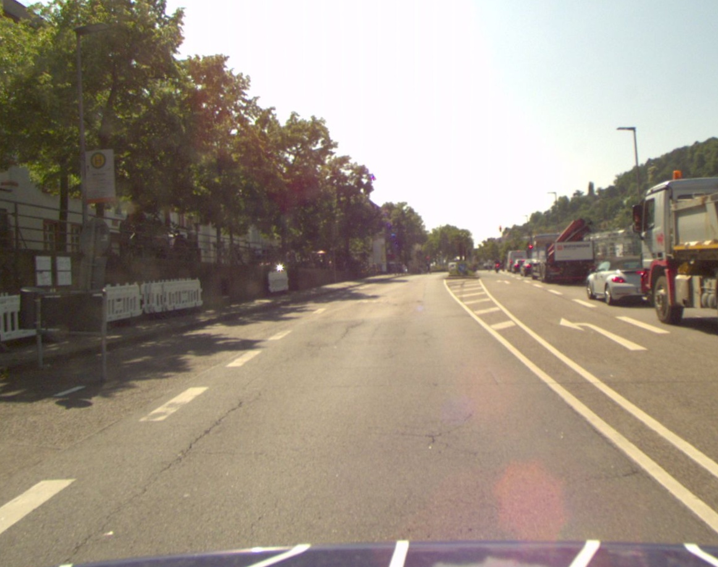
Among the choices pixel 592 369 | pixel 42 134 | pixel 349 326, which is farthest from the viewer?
pixel 42 134

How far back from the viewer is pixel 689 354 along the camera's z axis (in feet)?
29.7

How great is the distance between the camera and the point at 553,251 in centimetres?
2918

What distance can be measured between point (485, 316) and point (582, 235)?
1550 centimetres

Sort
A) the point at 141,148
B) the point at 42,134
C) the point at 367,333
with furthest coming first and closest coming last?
the point at 141,148 > the point at 42,134 > the point at 367,333

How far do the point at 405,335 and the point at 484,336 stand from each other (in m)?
1.84

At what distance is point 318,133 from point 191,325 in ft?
62.4

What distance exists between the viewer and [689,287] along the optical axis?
10.3m

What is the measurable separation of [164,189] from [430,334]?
10887 mm

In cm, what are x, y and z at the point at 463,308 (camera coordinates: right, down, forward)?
(353, 82, 1845)

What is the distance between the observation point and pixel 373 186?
4615 cm

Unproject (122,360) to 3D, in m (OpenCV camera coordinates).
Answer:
(-4.38, 1.43, 11.04)

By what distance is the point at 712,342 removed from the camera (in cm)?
1005

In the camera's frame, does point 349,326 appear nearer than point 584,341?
No

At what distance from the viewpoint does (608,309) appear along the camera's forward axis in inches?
656

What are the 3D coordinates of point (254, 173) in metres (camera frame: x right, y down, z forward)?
(-4.28, -4.63, 23.99)

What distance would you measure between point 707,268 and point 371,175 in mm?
39157

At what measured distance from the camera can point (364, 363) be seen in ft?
30.4

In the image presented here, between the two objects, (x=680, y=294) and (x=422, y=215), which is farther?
(x=422, y=215)

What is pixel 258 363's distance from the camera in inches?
392

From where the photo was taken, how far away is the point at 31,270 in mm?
12410

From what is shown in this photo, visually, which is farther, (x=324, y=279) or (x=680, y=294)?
(x=324, y=279)

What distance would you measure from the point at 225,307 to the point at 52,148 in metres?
7.45
